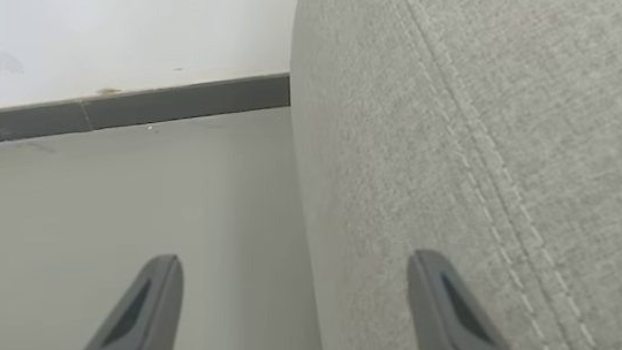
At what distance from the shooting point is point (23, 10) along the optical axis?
630 mm

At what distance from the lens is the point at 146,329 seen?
8.7 cm

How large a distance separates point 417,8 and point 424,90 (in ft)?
0.123

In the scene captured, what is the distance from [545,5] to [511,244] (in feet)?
0.249

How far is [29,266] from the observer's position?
57.2 cm

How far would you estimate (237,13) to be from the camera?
66.6cm

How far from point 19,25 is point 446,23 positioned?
0.581 metres

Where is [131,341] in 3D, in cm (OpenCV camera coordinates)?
(-2.8, 2.5, 8.4)

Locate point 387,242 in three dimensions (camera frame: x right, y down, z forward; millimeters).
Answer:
(25, 21, 186)

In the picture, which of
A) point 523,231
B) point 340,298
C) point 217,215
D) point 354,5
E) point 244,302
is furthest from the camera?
point 217,215

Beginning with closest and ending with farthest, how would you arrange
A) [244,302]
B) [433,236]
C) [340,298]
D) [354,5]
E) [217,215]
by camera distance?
[433,236], [340,298], [354,5], [244,302], [217,215]

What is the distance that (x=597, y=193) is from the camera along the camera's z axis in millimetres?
136

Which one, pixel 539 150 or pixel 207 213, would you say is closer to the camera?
pixel 539 150

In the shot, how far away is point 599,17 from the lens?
0.167m

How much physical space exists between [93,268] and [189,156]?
186 mm

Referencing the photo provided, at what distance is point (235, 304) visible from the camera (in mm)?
531

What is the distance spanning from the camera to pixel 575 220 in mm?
135

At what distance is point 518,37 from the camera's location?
176mm

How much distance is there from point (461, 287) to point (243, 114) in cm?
65.9

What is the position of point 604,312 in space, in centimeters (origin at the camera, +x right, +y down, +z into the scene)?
(6.2, 2.9, 12.0)

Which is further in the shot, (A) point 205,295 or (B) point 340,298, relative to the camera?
(A) point 205,295

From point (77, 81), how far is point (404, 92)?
582 millimetres

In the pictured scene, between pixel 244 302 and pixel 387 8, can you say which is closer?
pixel 387 8
